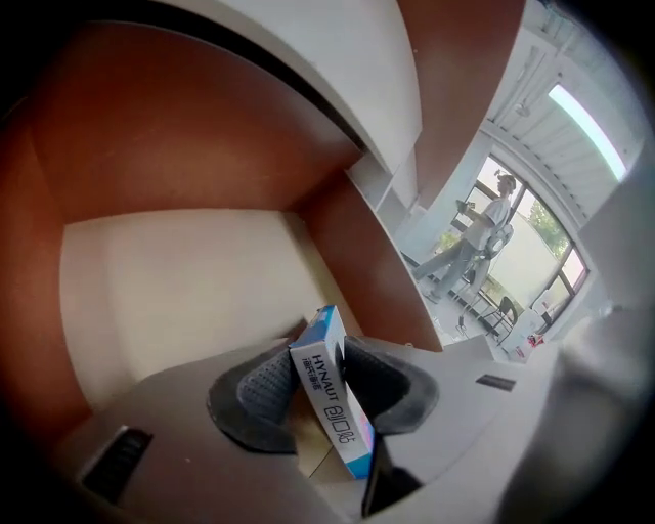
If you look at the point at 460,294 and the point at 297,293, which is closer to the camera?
the point at 297,293

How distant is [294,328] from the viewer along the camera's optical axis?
5.36 inches

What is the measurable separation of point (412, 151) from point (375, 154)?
0.17 m

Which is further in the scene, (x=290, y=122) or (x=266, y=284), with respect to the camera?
(x=266, y=284)

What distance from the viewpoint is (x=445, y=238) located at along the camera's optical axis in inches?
83.99

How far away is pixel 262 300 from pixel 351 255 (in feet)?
0.40

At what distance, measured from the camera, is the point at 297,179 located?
156 mm

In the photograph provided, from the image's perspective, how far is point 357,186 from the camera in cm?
17.7

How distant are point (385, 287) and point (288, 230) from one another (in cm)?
14.0

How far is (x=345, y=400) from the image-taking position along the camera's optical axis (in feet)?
0.26

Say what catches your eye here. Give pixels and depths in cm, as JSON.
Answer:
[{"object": "small box", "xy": [331, 395], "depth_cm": 7.9}]

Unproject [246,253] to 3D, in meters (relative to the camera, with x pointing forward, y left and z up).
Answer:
(0.134, 0.072, 0.010)

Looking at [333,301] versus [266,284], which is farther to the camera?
[333,301]

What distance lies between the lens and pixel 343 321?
0.622 feet

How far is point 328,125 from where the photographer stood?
0.343 ft

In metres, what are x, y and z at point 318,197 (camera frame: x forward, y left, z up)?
(0.204, 0.008, 0.094)

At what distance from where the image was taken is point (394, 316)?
0.18m

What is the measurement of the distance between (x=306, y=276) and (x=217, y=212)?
11.6 centimetres
